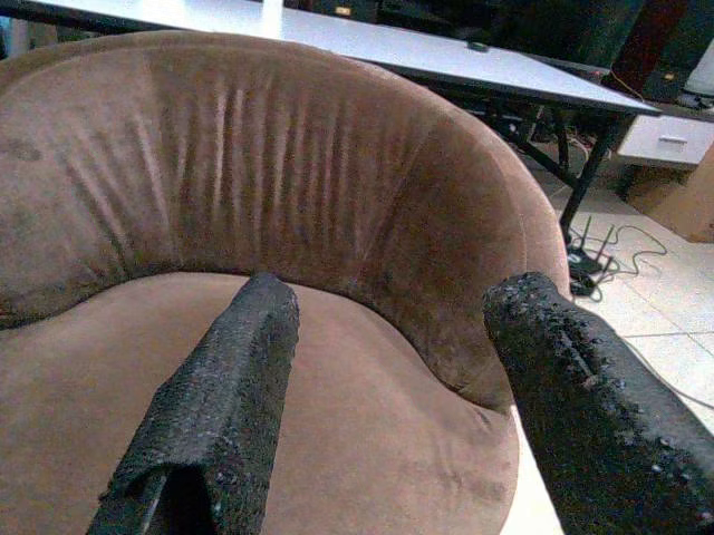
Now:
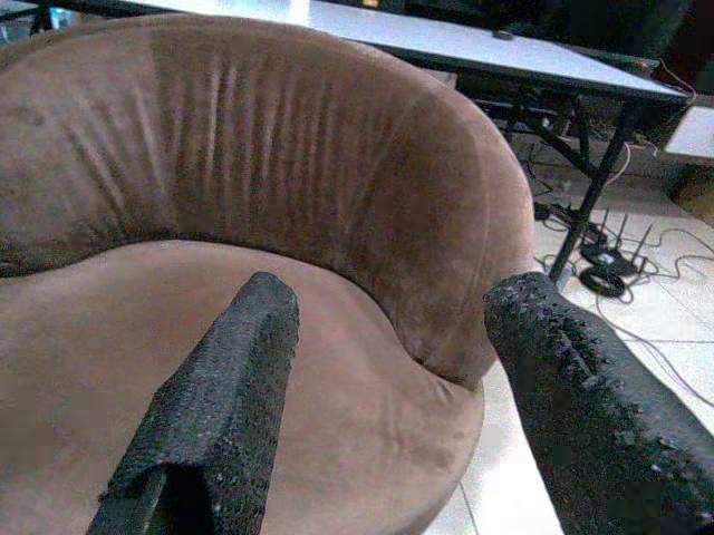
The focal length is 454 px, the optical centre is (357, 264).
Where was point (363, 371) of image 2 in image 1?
[405, 407]
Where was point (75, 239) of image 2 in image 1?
[74, 281]
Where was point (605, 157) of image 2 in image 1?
[586, 167]
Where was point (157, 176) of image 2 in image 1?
[161, 207]
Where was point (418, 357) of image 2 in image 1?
[452, 385]
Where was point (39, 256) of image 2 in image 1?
[36, 304]
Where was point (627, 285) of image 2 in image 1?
[595, 284]
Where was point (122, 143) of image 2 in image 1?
[123, 174]
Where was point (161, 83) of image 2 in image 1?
[162, 107]
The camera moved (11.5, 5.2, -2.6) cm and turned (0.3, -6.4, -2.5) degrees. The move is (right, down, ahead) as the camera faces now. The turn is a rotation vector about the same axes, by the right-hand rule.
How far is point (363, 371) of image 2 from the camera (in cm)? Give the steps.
In image 1: (405, 407)
Lens distortion: small
With the camera's turn undone = (405, 407) rotated by (-0.3, 6.4, 2.5) degrees = (451, 415)
Disparity in x = 451 - 363 = 88 px
Pixels from centre = 451 - 357 = 94 px
Depth = (focal length * move right - pixels from centre * move ahead) / disparity = (454 * 11.5 - 94 * (-2.6)) / 88 = (5221 - (-244.4)) / 88 = 5465.4 / 88 = 62.1 cm
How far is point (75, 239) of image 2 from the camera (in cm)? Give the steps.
In image 1: (74, 281)
Lens distortion: small
With the camera's turn undone = (74, 281) rotated by (-0.3, 6.4, 2.5) degrees = (140, 272)
Disparity in x = 140 - 75 = 65 px
Pixels from centre = 140 - 357 = -217 px
Depth = (focal length * move right - pixels from centre * move ahead) / disparity = (454 * 11.5 - (-217) * (-2.6)) / 65 = (5221 - 564.2) / 65 = 4656.8 / 65 = 71.6 cm
